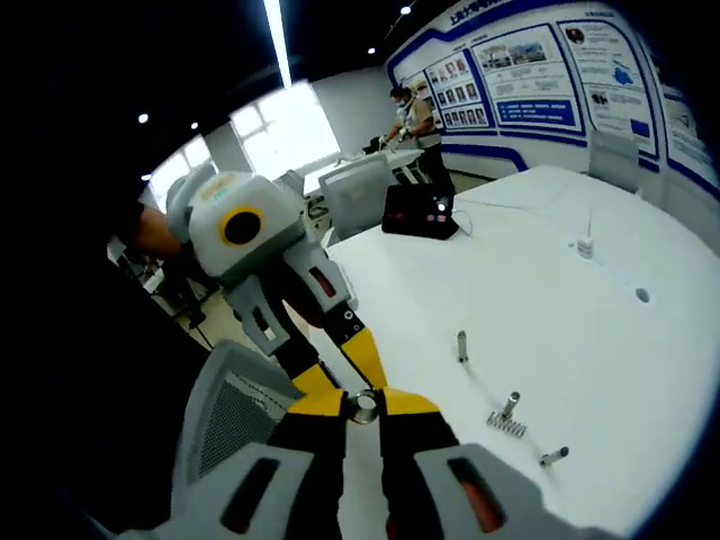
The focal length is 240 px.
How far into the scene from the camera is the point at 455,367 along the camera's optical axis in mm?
295

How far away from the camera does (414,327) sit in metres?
0.38

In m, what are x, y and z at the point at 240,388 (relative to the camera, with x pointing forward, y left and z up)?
(0.269, 0.171, -0.152)

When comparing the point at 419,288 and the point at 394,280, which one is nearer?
the point at 419,288

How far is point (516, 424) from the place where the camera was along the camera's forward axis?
19.4 centimetres

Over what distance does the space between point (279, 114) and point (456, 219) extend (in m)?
4.34

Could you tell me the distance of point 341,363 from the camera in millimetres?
369

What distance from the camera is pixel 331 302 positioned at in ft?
0.48

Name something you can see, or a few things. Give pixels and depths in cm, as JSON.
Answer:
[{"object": "loose coiled spring", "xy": [503, 425], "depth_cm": 20.2}]

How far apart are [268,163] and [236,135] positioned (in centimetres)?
89.5

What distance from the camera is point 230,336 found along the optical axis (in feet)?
6.44

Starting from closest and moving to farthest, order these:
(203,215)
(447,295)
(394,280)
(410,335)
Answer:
(203,215), (410,335), (447,295), (394,280)

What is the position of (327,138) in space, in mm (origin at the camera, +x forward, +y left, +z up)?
(3825, 674, 2604)

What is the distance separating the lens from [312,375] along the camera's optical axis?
13.1cm

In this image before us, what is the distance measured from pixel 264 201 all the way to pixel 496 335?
0.34 metres

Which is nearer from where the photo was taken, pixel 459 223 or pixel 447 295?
pixel 447 295

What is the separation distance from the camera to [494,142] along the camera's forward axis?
2.23 m
